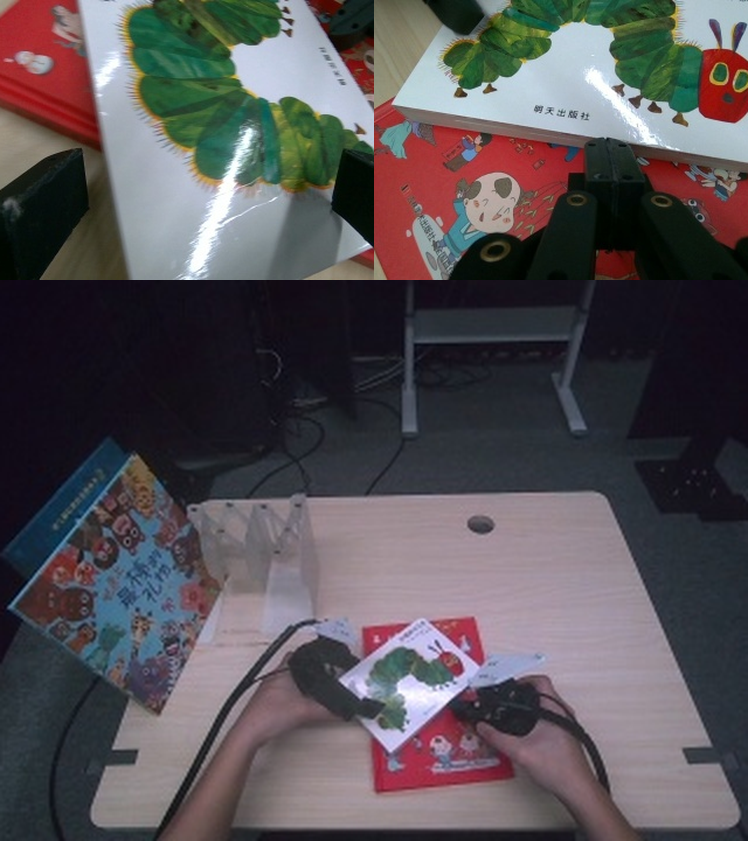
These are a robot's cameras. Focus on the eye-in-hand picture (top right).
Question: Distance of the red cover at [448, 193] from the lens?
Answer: 4.7 inches

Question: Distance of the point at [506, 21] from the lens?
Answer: 5.5 inches

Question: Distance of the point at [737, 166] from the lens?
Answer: 3.6 inches

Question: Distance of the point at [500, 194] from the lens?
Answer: 4.5 inches

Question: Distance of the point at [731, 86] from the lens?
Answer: 3.9 inches

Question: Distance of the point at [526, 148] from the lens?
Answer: 4.9 inches

